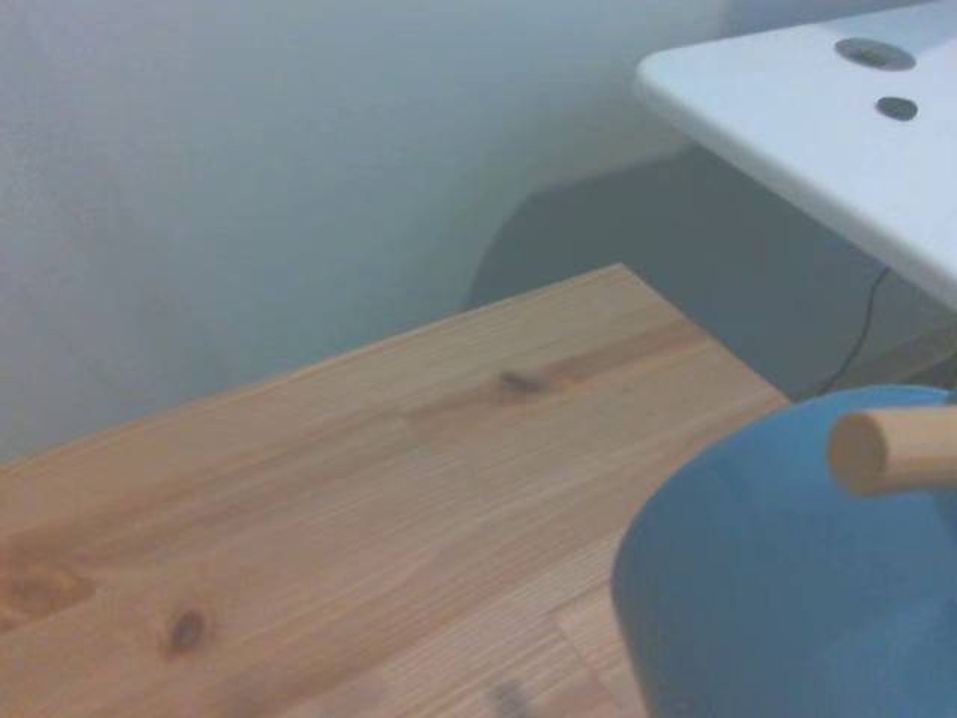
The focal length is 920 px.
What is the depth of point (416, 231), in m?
0.85
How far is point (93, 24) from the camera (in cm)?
58.7
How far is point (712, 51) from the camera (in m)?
0.79
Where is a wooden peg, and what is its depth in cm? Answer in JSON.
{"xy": [891, 450], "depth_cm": 11.2}
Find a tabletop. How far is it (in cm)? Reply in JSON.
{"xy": [329, 494], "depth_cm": 40.0}
